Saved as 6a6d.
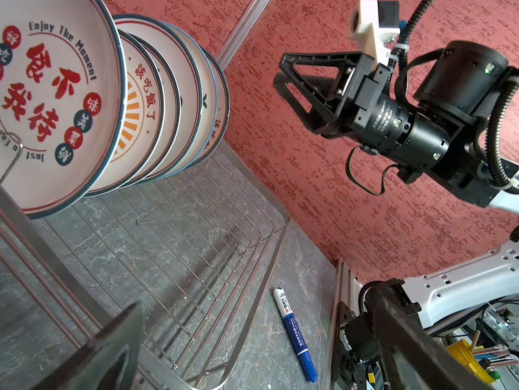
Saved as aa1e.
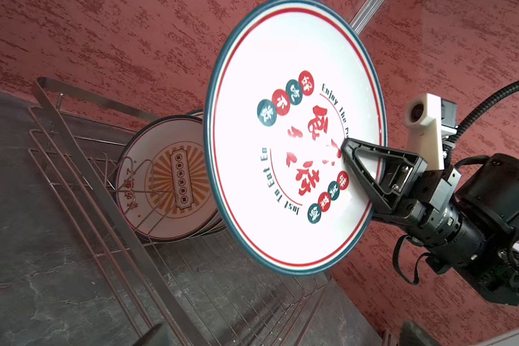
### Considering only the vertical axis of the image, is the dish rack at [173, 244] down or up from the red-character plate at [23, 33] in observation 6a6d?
Down.

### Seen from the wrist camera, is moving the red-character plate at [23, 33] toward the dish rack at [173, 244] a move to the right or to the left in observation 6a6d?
Right.

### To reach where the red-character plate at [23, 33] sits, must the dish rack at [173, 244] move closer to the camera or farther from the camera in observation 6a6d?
Closer.

